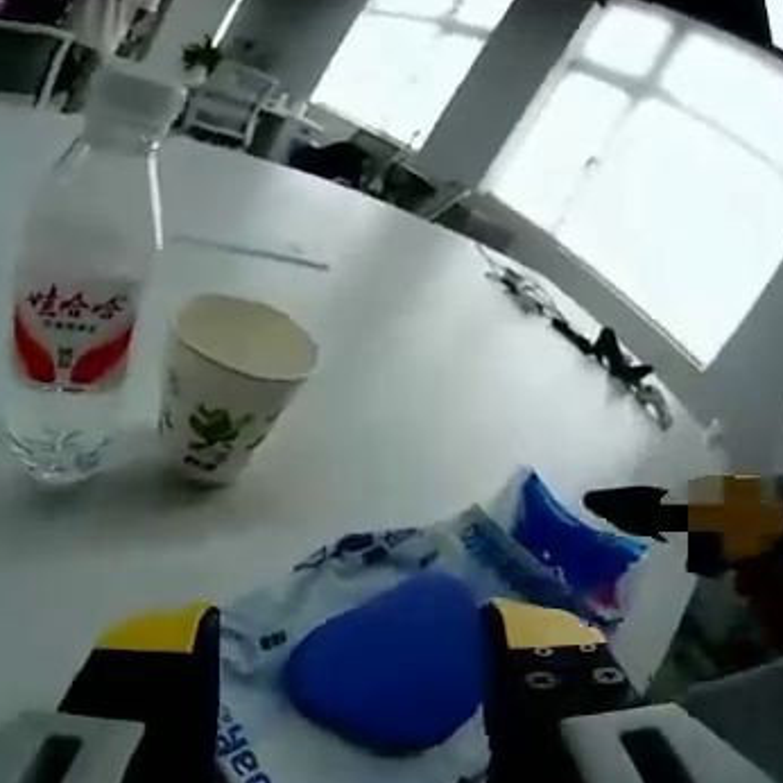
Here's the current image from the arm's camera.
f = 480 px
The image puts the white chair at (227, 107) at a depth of 2648 mm.
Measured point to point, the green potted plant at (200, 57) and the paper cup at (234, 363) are 3573 mm apart.
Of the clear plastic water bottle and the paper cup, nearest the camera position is the clear plastic water bottle.
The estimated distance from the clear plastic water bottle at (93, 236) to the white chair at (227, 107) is 3223 mm.
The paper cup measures 58 mm across.
